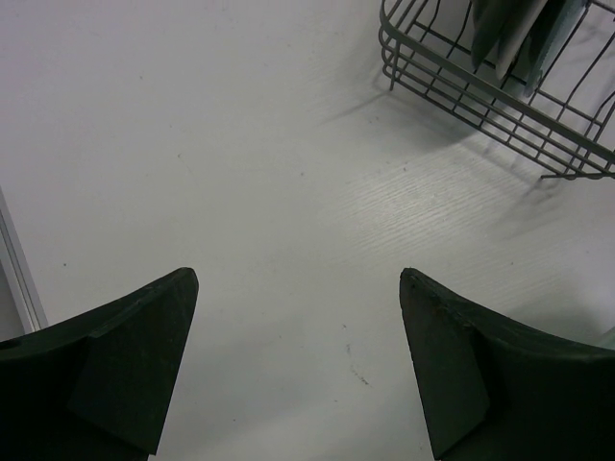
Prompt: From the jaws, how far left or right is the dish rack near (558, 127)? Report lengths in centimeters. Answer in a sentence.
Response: Seen from the wrist camera, the dish rack near (558, 127) is offset from the fingertips by 18.5 cm to the right.

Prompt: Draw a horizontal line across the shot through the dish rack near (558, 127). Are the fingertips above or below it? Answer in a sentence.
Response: In the shot, the fingertips are below the dish rack near (558, 127).

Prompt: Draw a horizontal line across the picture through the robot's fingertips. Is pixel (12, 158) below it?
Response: No.

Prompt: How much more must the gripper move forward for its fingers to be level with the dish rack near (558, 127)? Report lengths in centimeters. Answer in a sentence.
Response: The approach-axis offset between the TCP and the dish rack near (558, 127) is 14.7 cm.

